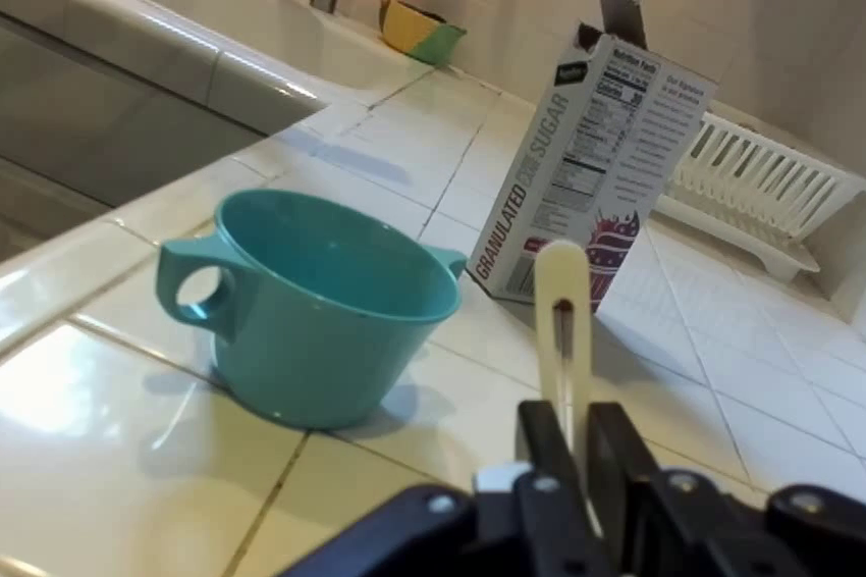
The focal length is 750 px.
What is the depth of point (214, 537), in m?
0.224
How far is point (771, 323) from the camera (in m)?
0.726
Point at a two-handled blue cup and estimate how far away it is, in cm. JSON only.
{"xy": [322, 334], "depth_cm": 25.0}
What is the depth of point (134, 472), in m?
0.233
